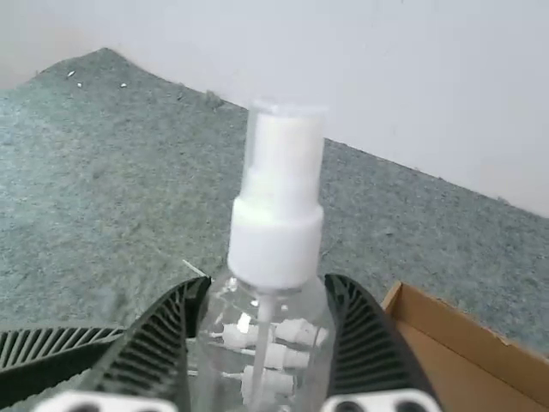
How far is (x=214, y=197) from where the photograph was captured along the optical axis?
469 mm

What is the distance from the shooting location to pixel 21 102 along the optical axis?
0.64 meters

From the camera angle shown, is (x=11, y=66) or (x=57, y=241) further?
(x=11, y=66)

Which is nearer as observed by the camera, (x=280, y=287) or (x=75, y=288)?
(x=280, y=287)

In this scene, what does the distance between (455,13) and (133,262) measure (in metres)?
0.45

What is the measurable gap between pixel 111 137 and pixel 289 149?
0.53 m

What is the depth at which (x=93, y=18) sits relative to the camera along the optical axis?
29.67 inches

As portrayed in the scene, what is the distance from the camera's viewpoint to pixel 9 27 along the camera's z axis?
2.890 ft

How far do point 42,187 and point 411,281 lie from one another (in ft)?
1.53

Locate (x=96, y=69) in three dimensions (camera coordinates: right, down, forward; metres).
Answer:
(-0.332, -0.246, 0.694)

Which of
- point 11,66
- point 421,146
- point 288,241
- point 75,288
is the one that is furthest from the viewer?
point 11,66

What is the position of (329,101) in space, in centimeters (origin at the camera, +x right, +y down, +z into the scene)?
(7.1, -15.7, 57.9)

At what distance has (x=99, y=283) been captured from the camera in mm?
395

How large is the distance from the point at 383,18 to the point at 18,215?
50.3cm

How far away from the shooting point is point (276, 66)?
594 millimetres

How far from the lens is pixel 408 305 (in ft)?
1.19

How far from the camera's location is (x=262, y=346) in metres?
0.11

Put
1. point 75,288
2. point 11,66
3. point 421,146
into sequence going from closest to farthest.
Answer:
point 75,288 < point 421,146 < point 11,66

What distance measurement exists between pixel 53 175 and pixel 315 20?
0.41m

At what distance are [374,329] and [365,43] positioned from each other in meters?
0.48

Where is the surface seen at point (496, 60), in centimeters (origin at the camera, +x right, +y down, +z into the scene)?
(24.4, -16.7, 44.3)

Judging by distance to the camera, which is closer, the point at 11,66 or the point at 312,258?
the point at 312,258

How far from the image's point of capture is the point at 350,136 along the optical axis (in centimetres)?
59.0
